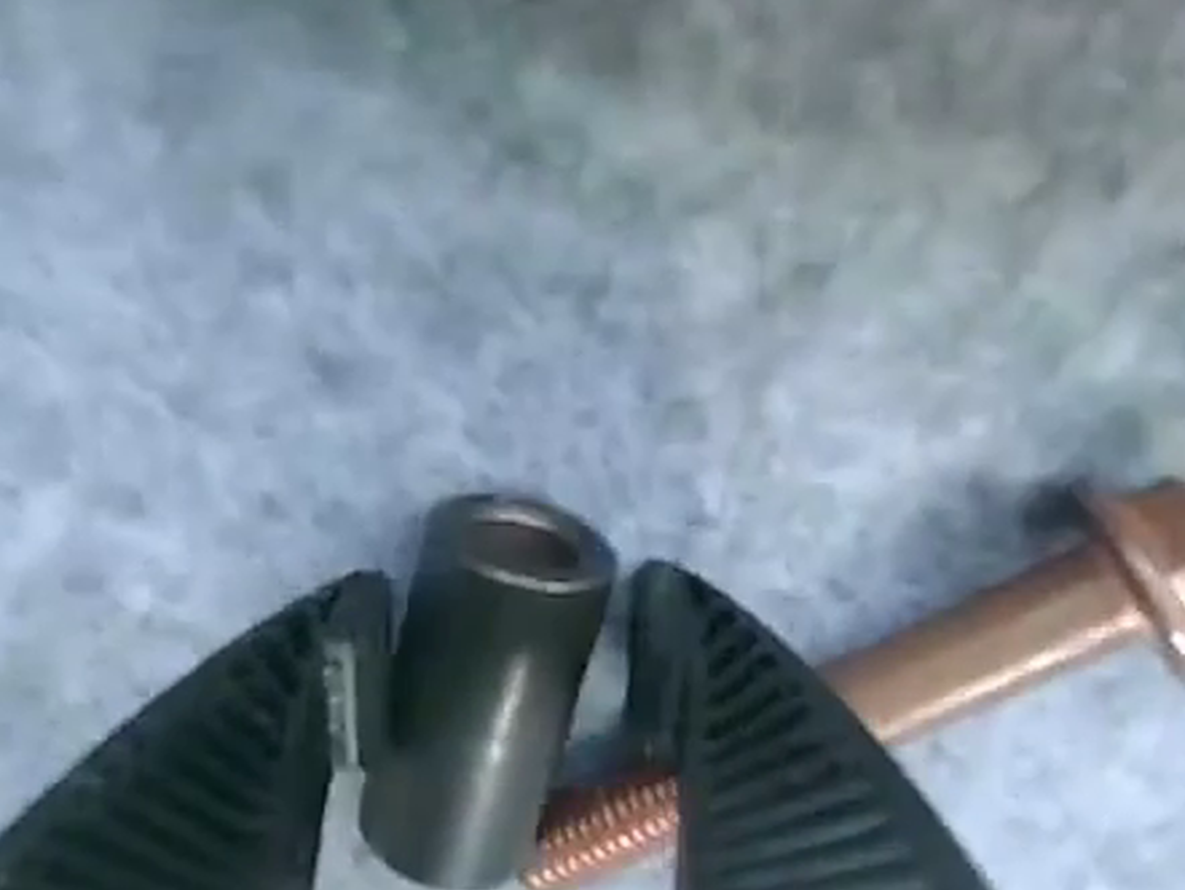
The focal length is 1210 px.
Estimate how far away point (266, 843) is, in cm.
9.0
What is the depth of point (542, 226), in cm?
10.8
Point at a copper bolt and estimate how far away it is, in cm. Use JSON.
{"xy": [963, 658], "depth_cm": 11.4}
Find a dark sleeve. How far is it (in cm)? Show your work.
Pixel: (475, 706)
Edge pixels: (408, 875), (528, 497)
Size in the image = √((528 − 408)² + (875 − 497)²) = 397 px
True size ≈ 3.8 cm
Distance = focal length × true size ÷ size in the image = 1210 × 3.8 ÷ 397 = 11.6 cm
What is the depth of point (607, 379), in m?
0.112
